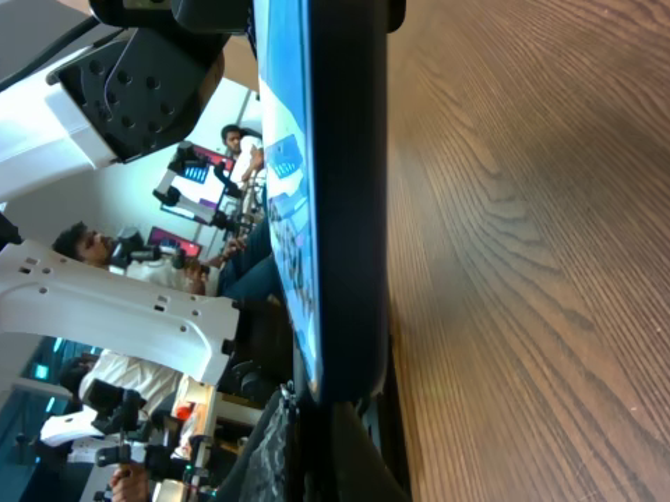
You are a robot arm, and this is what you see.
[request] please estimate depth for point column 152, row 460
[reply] 149.3 centimetres
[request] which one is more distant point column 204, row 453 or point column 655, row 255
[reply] point column 204, row 453
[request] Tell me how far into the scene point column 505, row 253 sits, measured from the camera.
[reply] 36.6 centimetres
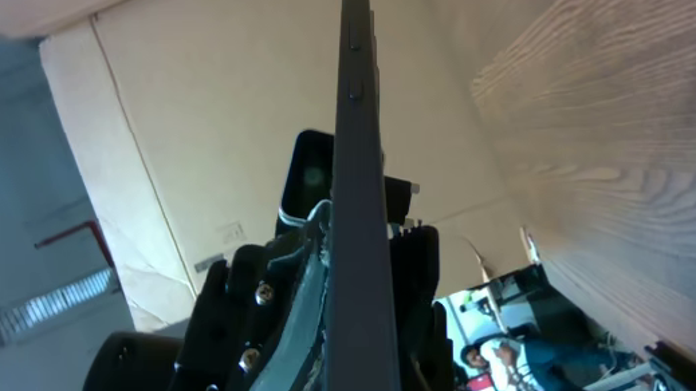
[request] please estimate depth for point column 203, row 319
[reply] 16.6 centimetres
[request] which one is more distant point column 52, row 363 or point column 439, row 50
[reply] point column 52, row 363
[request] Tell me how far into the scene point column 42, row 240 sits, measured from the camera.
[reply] 295.1 centimetres
